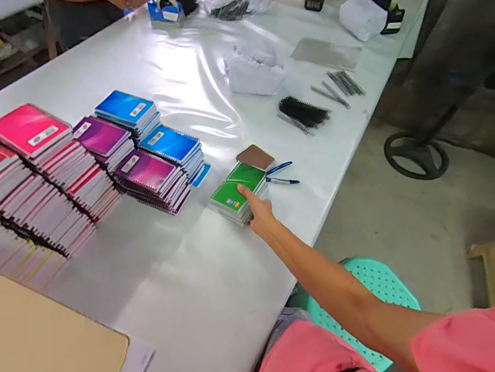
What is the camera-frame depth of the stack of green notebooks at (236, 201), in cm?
64.3
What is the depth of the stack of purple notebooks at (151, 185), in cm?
66.7
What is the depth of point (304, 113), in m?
0.844
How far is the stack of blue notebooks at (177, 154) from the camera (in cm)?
70.9
